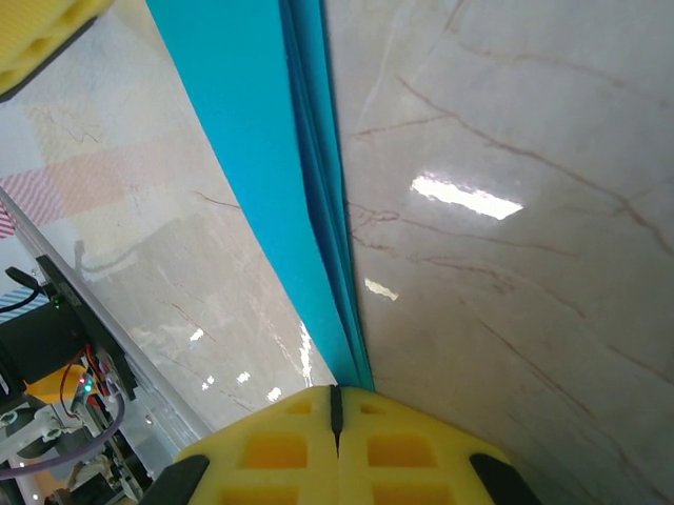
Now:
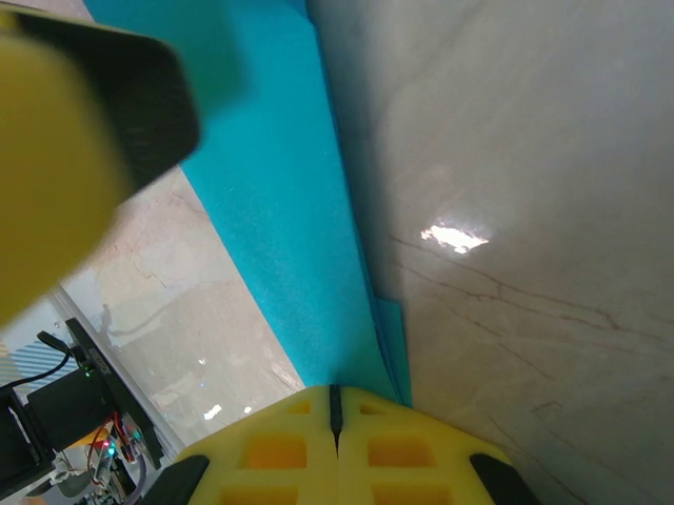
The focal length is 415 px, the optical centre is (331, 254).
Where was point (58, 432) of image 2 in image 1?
[29, 365]
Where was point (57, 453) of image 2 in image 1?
[28, 387]
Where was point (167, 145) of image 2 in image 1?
moved
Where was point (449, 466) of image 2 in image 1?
on the gripper
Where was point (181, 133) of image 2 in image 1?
moved
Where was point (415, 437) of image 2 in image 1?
on the gripper
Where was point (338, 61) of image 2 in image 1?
out of view
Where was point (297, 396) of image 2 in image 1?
on the gripper
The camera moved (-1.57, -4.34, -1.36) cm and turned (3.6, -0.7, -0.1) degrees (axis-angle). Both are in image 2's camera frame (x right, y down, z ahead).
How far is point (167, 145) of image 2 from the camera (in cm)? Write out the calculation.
In image 1: it moved, so can't triangulate
Depth: about 6.0 cm
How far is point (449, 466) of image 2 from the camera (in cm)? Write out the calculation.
In image 1: it moves with the camera, so can't triangulate
Depth: about 5.9 cm
